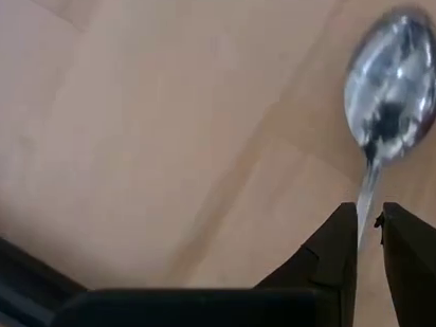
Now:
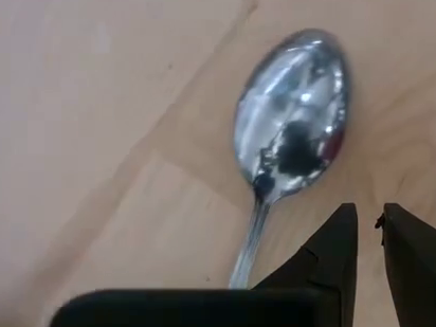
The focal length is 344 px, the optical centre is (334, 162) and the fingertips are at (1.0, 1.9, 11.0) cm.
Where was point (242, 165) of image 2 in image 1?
[353, 135]
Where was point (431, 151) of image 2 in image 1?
out of view
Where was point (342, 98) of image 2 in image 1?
[434, 70]
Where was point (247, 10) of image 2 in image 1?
out of view
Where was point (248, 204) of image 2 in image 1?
[359, 169]
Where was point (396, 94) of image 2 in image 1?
out of view
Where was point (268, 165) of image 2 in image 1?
[372, 136]
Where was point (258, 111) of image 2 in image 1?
[359, 90]
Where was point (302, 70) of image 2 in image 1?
[394, 48]
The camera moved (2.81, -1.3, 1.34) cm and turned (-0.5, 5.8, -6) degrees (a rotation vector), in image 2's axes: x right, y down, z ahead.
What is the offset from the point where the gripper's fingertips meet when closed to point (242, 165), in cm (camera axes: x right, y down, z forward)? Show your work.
Same point in image 1: (353, 135)
Lens distortion: small
Without the rotation = (353, 135) rotated by (0.5, -5.8, 6) degrees = (321, 132)
Parallax in x = 321 − 242 = 79 px
Pixels from centre = 321 − 334 = -13 px
Depth = (focal length × move right − pixels from centre × move ahead) / parallax = (344 × 2.81 − (-13) × 1.34) / 79 = (966.64 − (-17.42)) / 79 = 984.06 / 79 = 12.5 cm
Right of the camera = (x − centre x) × depth / focal length = (242 − 334) × 12.5 / 344 = -3.3 cm
Down from the camera = (y − centre y) × depth / focal length = (165 − 162) × 12.5 / 344 = 0.1 cm
Offset = (right, down, depth) − fingertips = (-3.3, 0.1, 12.5) − (1.0, 1.9, 11.0) = (-4.3, -1.8, 1.5) cm
Is that point where the fingertips would close? no
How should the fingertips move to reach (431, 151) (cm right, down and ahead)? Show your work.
Same point in image 1: out of view, so can't triangulate
Depth ≈ 13.3 cm
Right of the camera = (x − centre x) × depth / focal length = (431 − 334) × 13.3 / 344 = 3.8 cm
Down from the camera = (y − centre y) × depth / focal length = (151 − 162) × 13.3 / 344 = -0.4 cm
Offset = (right, down, depth) − fingertips = (3.8, -0.4, 13.3) − (1.0, 1.9, 11.0) = (2.8, -2.3, 2.3) cm
Is that point where the fingertips would close? no
